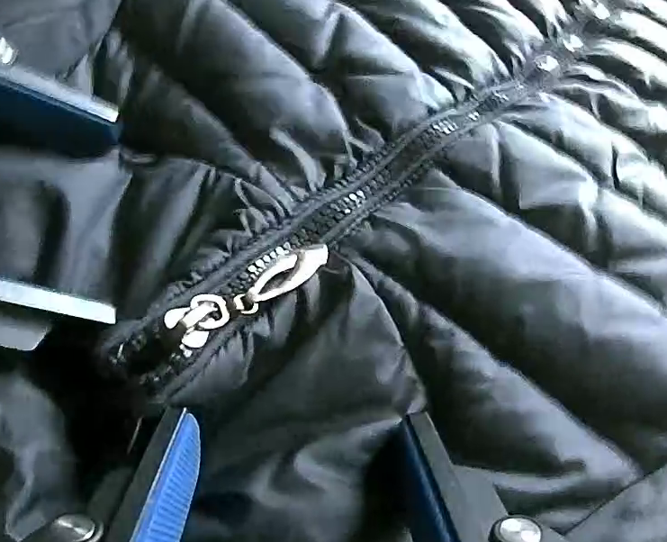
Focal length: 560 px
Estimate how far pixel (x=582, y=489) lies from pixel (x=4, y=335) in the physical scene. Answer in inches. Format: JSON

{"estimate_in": 5.1}

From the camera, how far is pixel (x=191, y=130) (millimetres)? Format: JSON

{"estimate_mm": 157}

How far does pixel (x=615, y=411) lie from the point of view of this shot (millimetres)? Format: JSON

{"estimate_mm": 123}

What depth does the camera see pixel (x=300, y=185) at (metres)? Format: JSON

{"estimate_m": 0.150}

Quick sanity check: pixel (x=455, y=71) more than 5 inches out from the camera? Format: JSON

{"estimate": true}

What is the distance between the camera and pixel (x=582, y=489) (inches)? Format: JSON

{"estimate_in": 4.4}

